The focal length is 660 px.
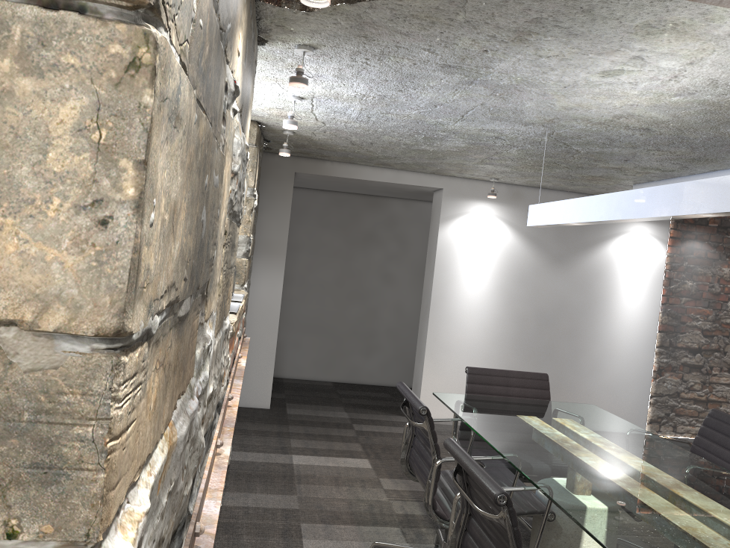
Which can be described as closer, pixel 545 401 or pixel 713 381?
pixel 545 401

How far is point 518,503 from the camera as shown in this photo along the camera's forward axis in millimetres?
2648

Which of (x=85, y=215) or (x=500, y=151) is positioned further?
(x=500, y=151)

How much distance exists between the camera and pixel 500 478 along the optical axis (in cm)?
291

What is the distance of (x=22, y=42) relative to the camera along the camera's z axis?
1.76ft

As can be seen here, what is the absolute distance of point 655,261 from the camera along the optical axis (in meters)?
6.09

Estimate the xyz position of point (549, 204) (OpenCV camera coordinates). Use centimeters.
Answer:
(91, -34, 324)

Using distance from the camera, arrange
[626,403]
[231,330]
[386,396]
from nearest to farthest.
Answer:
[231,330]
[626,403]
[386,396]

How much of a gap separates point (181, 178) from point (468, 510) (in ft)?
5.48

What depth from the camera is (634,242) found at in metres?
6.05

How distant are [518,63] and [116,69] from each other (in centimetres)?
213

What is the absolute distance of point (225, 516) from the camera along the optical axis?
334 cm

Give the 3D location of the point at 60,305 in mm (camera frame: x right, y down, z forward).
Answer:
(-252, 26, 549)

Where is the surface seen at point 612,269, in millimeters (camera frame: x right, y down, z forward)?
(2260, -38, 6028)

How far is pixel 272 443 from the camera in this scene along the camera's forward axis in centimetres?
464

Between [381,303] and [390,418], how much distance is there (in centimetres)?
166

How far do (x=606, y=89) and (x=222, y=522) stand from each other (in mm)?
2649

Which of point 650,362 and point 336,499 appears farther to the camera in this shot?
point 650,362

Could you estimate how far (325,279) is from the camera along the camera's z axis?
701 cm

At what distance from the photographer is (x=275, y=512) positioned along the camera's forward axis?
346cm

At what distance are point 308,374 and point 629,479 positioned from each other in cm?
499

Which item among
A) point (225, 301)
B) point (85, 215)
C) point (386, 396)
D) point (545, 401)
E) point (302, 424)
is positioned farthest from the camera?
point (386, 396)

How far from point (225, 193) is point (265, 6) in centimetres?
88
